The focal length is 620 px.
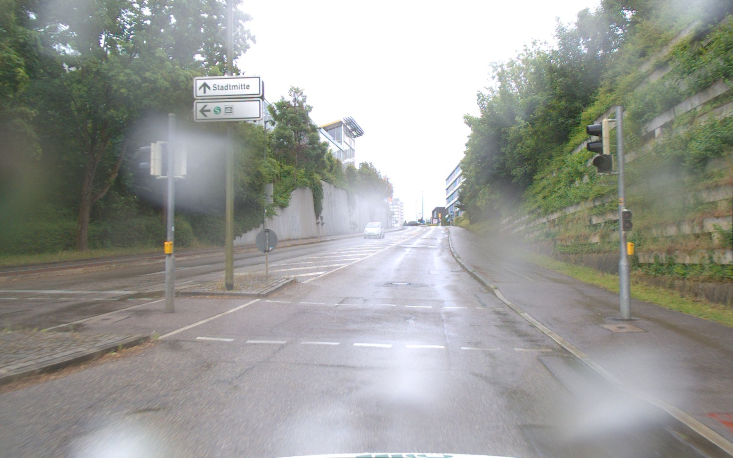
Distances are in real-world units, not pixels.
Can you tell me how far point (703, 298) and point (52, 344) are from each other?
35.6 ft

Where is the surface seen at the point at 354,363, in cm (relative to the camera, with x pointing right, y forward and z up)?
(-20, 687, -147)

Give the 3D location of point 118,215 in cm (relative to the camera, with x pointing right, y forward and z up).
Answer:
(-1256, 3048, 45)

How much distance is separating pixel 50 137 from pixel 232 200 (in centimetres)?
1302

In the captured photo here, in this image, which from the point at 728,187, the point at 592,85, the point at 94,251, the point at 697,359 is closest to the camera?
the point at 697,359

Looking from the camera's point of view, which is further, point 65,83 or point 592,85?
point 592,85

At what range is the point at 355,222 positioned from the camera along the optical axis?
72.8 meters

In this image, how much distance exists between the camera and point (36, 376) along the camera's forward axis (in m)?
5.80

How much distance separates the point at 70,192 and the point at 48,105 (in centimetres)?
578

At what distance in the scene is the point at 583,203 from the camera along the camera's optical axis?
21.6 m

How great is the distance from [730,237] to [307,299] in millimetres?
8147

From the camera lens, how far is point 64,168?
29355 millimetres

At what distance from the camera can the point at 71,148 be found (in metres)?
31.3

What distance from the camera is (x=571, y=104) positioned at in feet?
95.8

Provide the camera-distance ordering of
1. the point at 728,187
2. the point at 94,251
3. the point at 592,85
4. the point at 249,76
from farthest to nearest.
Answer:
1. the point at 592,85
2. the point at 94,251
3. the point at 249,76
4. the point at 728,187

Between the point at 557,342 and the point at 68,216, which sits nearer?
the point at 557,342

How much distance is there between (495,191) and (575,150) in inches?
762

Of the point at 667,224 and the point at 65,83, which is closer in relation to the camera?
the point at 667,224

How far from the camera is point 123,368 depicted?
658cm

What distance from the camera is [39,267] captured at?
826 inches

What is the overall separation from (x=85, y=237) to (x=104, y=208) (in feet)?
15.3

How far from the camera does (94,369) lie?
6377 millimetres

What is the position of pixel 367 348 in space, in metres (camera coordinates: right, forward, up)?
(-0.06, 7.80, -1.48)
